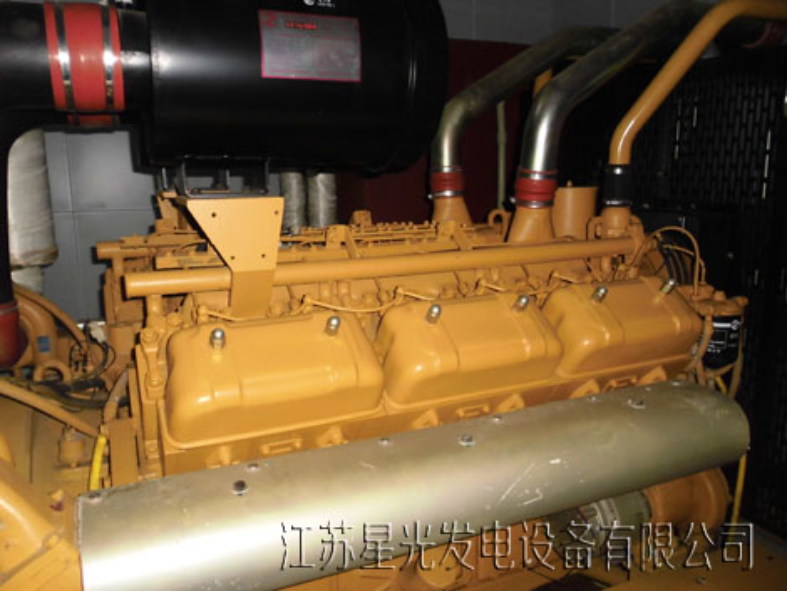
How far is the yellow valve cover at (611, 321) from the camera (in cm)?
113.9
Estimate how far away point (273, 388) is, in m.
0.821
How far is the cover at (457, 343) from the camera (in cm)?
101.2
